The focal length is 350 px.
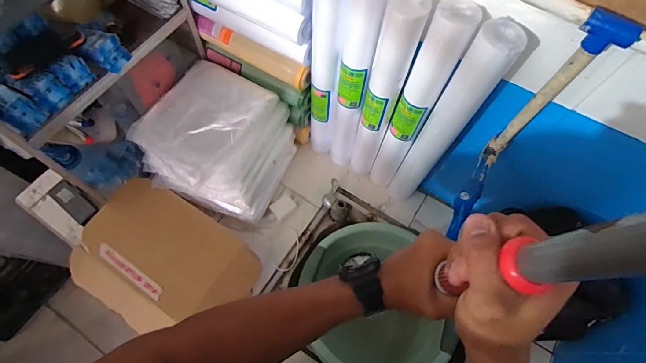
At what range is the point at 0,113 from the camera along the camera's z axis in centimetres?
52.6

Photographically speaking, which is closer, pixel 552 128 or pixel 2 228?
pixel 552 128

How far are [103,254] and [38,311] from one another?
3.748 feet

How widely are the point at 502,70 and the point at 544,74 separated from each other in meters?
0.07

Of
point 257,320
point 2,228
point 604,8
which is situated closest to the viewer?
point 257,320

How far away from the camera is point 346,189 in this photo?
0.90m

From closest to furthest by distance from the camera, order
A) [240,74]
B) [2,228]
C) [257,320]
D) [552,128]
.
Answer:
[257,320] < [552,128] < [240,74] < [2,228]

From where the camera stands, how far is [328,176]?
914 millimetres

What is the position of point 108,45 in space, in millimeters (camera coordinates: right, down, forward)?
(-371, -235, 606)

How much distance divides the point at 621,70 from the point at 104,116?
91.3 cm

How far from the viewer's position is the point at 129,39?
66.8 centimetres

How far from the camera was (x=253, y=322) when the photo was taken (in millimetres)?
358

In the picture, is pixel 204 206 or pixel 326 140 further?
pixel 326 140

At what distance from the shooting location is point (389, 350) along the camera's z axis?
0.79m

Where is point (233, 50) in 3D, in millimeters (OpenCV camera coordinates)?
(-195, -287, 768)

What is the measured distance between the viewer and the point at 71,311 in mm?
1528

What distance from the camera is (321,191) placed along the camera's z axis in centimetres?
90.0

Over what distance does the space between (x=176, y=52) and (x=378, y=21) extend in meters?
0.47

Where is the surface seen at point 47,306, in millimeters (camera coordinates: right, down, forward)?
(-1176, 533, 1499)

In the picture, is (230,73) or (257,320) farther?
(230,73)

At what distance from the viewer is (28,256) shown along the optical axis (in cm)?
141.4

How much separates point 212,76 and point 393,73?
424 mm

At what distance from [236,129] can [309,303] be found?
1.524 feet
